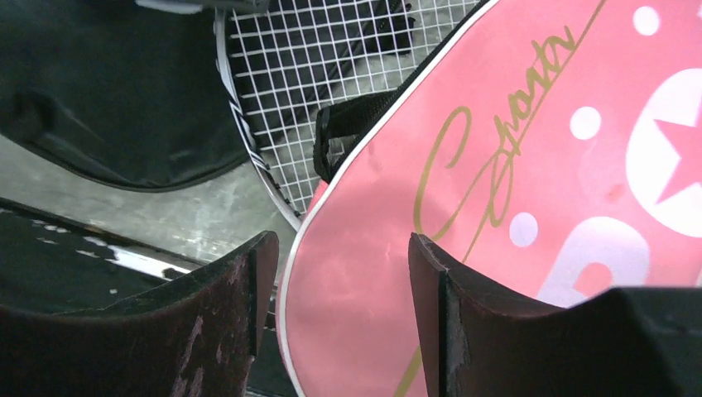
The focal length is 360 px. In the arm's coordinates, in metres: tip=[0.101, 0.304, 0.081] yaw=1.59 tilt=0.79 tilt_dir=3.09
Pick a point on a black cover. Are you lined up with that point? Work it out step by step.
Black cover: at (115, 107)
Where the gripper would land if lowered vertically: (342, 230)
Offset right in the image ~ -0.119 m
Offset up in the image ~ 0.063 m
Image right, in the arm's axes = (cos(yaw), sin(yaw)) = (cos(1.59), sin(1.59)) = (-0.019, 1.000)
Image up, in the arm's axes = (-sin(yaw), cos(yaw)) = (-1.000, -0.019)
Move = offset right * image right + offset up * image up = -0.119 * (-0.019, 1.000) + 0.063 * (-1.000, -0.019) = (-0.061, -0.120) m
Target = tip + move = (0.101, 0.304) + (-0.061, -0.120) = (0.040, 0.184) m
Length of the move = sqrt((-0.061)**2 + (-0.120)**2) = 0.135 m
Lined up (within 0.02 m)? 0.135 >= 0.02, so no
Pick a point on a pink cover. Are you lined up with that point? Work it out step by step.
Pink cover: at (551, 119)
Where the gripper would land if lowered vertically: (342, 230)
Offset right in the image ~ 0.111 m
Offset up in the image ~ 0.055 m
Image right, in the arm's axes = (cos(yaw), sin(yaw)) = (cos(1.59), sin(1.59)) = (-0.019, 1.000)
Image up, in the arm's axes = (-sin(yaw), cos(yaw)) = (-1.000, -0.019)
Move = offset right * image right + offset up * image up = 0.111 * (-0.019, 1.000) + 0.055 * (-1.000, -0.019) = (-0.057, 0.110) m
Target = tip + move = (0.101, 0.304) + (-0.057, 0.110) = (0.044, 0.414) m
Length of the move = sqrt((-0.057)**2 + 0.110**2) = 0.124 m
Lined up (within 0.02 m)? 0.124 >= 0.02, so no
